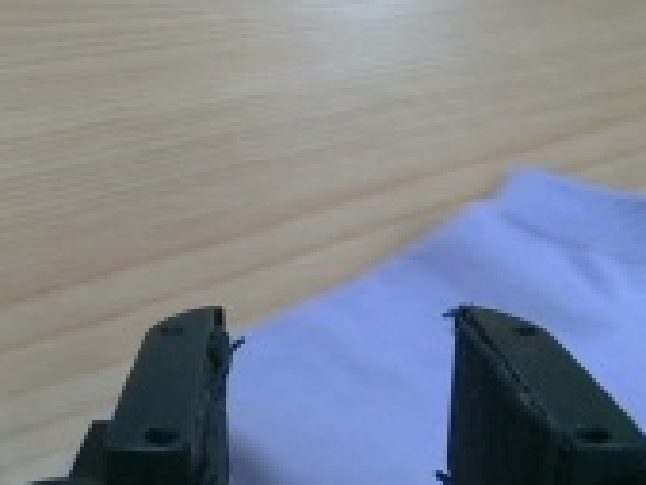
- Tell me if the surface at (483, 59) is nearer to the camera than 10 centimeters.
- no
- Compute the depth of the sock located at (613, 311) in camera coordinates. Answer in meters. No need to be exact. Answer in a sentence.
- From the lens, the sock located at (613, 311) is about 0.20 meters away.
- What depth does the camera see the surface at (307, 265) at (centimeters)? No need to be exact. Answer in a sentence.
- The depth of the surface at (307, 265) is 20 centimeters.
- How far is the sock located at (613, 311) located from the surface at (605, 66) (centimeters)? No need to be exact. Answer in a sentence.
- The sock located at (613, 311) and the surface at (605, 66) are 9 centimeters apart.
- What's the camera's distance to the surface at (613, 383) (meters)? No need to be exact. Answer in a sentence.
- The z-distance from the camera to the surface at (613, 383) is 0.19 meters.
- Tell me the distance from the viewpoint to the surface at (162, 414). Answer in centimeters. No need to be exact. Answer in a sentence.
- From the lens, the surface at (162, 414) is about 8 centimeters away.
